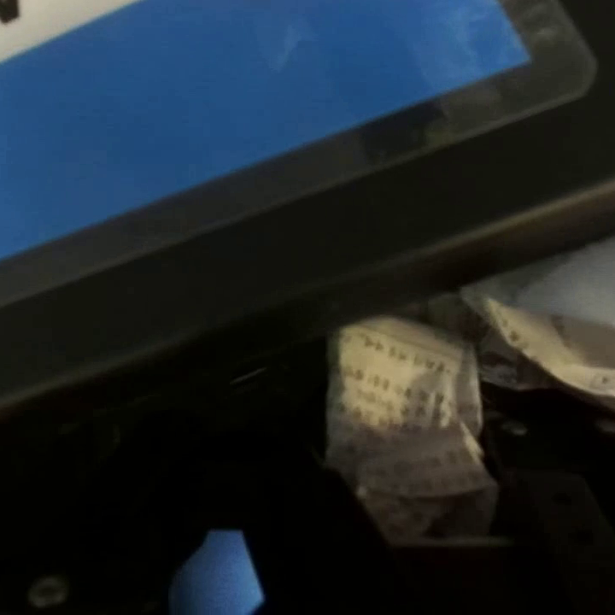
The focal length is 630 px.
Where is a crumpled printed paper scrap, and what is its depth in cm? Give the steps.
Position in the image: (410, 401)
Edge pixels: (325, 443), (483, 418)
Size in pixels = √((483 - 325)² + (443 - 418)²) = 160 px
Physical size ≈ 2.9 cm
Depth = focal length · physical size / size in pixels = 630 · 2.9 / 160 = 11.4 cm
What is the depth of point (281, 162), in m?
0.092
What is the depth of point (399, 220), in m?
0.086
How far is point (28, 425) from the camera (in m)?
0.100
